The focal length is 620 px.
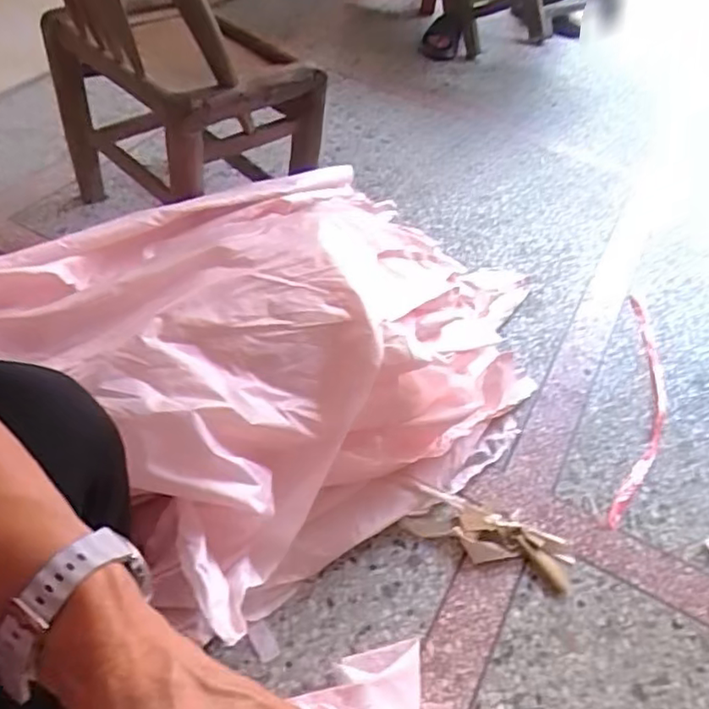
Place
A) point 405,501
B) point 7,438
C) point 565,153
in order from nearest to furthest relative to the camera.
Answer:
point 7,438 < point 405,501 < point 565,153

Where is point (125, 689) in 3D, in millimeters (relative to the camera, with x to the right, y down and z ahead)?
(-82, 120, 223)

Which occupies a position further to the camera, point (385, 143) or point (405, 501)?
point (385, 143)

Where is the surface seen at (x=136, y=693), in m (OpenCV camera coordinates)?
(-0.078, 0.121, 0.221)

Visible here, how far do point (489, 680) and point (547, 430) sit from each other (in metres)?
0.355

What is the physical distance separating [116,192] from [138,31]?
300mm

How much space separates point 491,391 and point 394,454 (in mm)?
196

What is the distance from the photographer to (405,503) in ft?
2.495

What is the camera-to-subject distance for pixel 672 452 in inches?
34.74

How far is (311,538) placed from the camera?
700mm

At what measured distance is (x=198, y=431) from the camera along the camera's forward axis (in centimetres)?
57.3

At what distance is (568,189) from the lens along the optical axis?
125.8cm

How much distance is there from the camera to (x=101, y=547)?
0.263 meters

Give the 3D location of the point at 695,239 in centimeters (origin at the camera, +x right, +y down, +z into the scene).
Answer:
(66.2, -22.4, 120.4)

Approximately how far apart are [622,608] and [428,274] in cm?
48.2

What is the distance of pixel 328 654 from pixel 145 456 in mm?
299

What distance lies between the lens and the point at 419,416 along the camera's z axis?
2.372 ft

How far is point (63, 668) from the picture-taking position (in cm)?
24.0

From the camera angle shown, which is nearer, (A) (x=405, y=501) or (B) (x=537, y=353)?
(A) (x=405, y=501)

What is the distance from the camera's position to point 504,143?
52.68 inches

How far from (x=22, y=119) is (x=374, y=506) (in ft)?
3.168

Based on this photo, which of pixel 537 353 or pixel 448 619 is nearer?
pixel 448 619

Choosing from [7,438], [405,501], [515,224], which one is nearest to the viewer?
[7,438]
